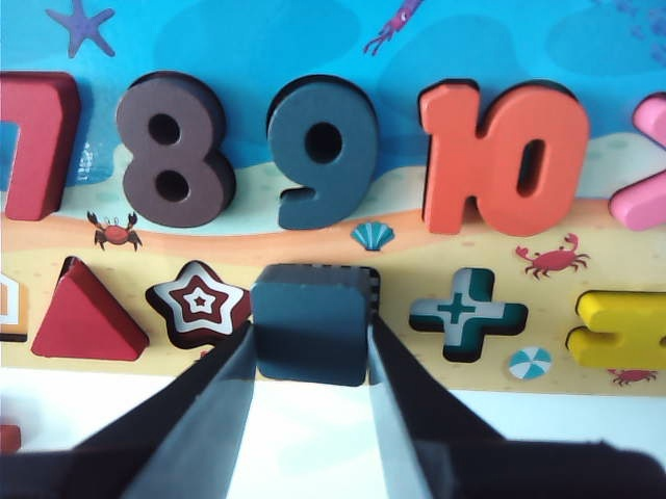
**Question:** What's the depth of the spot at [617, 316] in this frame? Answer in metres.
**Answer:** 0.136 m.

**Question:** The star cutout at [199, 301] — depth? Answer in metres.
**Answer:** 0.154 m.

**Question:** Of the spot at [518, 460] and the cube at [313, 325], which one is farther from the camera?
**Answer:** The cube at [313, 325].

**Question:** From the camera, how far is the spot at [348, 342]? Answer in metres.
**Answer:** 0.121 m.

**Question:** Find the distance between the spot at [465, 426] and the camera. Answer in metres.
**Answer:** 0.068 m.

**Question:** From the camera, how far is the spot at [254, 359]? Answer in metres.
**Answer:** 0.119 m.

